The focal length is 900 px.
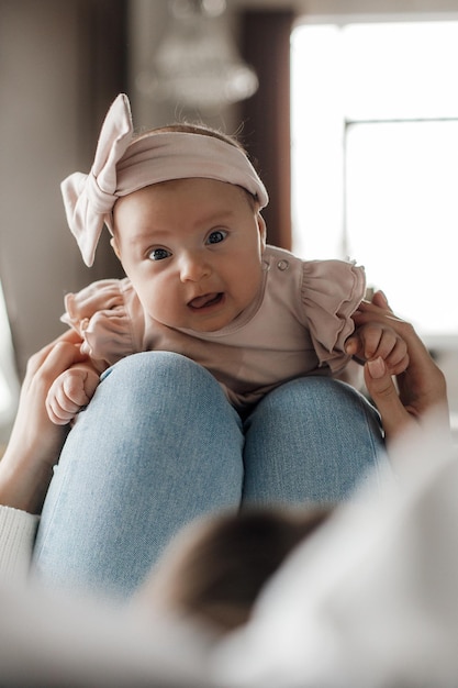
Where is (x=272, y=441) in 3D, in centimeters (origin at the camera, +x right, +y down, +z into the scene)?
(4, 10, 89)

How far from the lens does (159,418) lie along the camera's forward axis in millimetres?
809

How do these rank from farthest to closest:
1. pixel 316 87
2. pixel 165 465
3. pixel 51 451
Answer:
pixel 316 87 > pixel 51 451 > pixel 165 465

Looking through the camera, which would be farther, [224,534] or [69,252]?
[69,252]

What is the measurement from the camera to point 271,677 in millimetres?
292

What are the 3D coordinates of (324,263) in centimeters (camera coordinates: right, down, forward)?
(11, -9, 103)

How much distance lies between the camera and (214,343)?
1.04 metres

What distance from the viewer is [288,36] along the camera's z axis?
395 centimetres

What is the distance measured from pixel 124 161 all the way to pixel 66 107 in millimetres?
2438

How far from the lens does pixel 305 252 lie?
374 cm

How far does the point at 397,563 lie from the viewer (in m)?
0.32

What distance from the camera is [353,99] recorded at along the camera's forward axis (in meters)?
3.89

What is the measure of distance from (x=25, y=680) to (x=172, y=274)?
0.70m

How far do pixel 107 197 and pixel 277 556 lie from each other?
0.70 m

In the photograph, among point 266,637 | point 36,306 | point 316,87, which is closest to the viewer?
point 266,637

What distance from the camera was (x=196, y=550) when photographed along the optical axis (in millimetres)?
334

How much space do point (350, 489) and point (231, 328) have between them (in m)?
0.27

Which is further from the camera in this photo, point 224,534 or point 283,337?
point 283,337

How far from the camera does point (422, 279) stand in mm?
3568

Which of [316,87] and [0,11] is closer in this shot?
[0,11]

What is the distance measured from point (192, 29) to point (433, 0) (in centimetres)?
104

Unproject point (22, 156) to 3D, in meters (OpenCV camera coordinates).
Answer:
(-0.69, -0.63, 3.02)

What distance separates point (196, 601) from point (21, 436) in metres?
0.70
